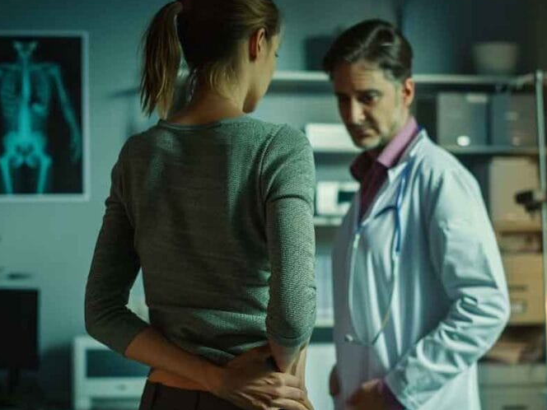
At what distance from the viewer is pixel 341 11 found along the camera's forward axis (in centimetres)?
460

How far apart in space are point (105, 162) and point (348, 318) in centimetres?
251

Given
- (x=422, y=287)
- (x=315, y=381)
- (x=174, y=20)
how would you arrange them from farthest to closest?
(x=315, y=381) → (x=422, y=287) → (x=174, y=20)

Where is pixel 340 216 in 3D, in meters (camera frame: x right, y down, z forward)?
(0.28, 0.05, 4.27)

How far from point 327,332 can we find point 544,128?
4.27ft

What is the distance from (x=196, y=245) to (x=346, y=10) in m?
3.55

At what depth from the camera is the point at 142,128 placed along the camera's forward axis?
14.5 feet

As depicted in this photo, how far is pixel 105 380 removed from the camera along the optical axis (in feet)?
12.7

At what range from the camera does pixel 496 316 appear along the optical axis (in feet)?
6.42

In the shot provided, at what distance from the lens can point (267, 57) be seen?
1258mm

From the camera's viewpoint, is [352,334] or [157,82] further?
[352,334]

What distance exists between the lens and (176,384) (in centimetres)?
124

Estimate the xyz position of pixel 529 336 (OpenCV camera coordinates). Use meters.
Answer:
(1.12, 0.58, 4.53)

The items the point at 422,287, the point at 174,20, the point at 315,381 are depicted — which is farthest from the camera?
the point at 315,381

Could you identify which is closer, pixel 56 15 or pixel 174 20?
pixel 174 20

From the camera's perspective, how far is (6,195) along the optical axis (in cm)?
440

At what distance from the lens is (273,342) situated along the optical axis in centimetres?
119

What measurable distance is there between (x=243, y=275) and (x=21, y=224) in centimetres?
338

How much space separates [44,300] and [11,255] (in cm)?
24

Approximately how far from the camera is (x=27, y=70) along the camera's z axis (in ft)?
14.6

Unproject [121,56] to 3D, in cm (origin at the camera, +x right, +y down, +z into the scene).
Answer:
(-65, -64, 445)

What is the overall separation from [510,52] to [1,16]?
7.19 ft
